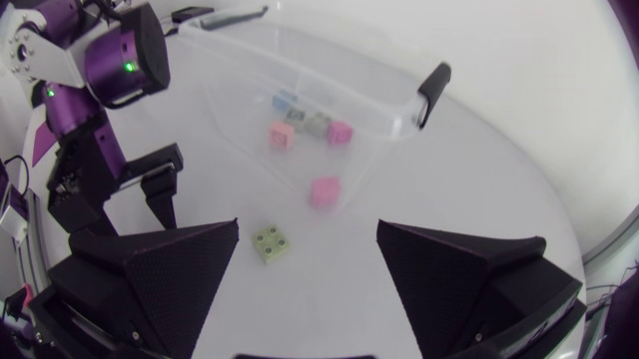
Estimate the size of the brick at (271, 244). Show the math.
Real span ≈ 3.1 cm
Endpoints: (261, 229), (277, 254)
Span in pixels = √((277 - 261)² + (254 - 229)²) = 30 px
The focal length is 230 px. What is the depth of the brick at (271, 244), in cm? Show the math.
Depth = focal length · real span / span in pixels = 230 · 3.1 / 30 = 23.8 cm
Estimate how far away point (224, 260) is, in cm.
8.6
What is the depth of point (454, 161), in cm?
36.2
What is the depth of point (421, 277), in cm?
6.3
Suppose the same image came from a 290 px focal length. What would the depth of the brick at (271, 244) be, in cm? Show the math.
Depth = focal length · real span / span in pixels = 290 · 3.1 / 30 = 30.0 cm
